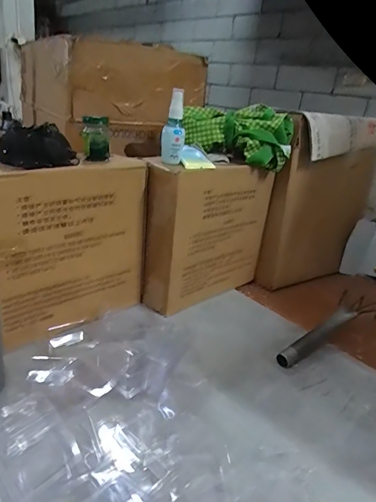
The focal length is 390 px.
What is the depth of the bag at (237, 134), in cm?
75.2
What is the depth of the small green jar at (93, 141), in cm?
61.6
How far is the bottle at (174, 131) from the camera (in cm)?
64.4
